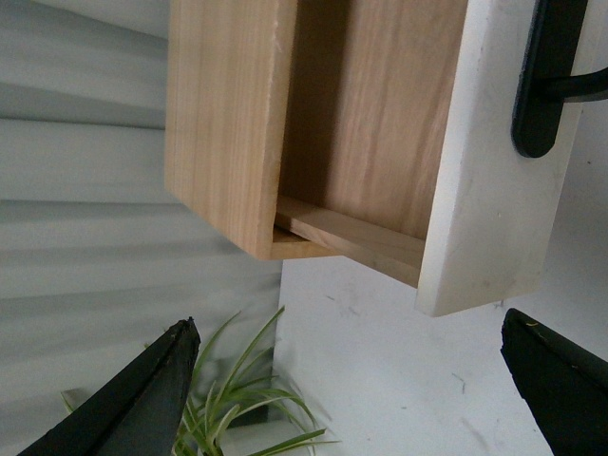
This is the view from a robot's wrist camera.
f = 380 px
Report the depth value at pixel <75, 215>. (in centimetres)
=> 45.0 centimetres
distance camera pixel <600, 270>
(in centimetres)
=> 24.9 centimetres
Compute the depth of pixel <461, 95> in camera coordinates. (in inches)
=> 4.6 inches
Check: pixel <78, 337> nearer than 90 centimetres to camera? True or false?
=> true
